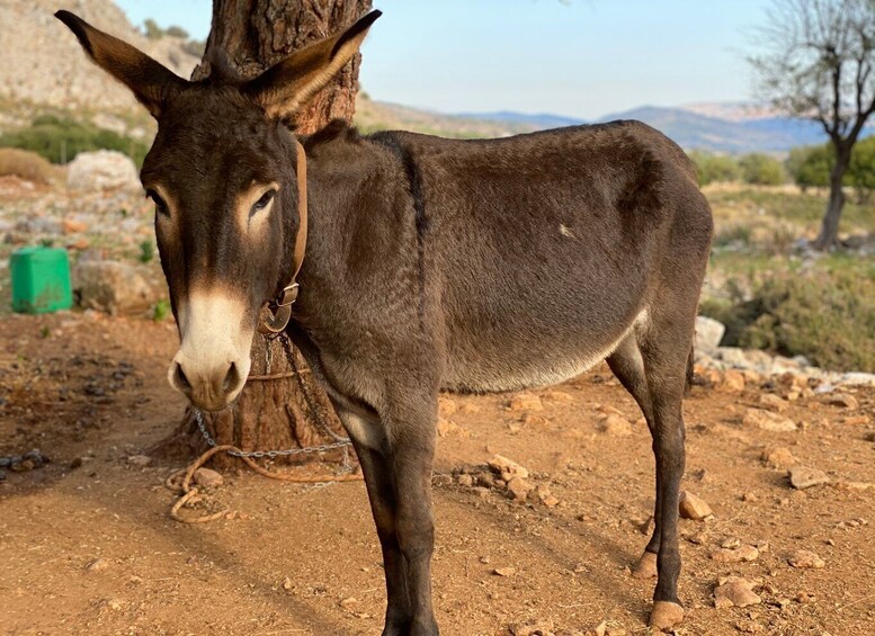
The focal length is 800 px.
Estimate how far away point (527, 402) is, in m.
6.199
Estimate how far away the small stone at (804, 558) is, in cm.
386.6
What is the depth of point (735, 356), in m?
9.047
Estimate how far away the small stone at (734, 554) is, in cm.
398.6
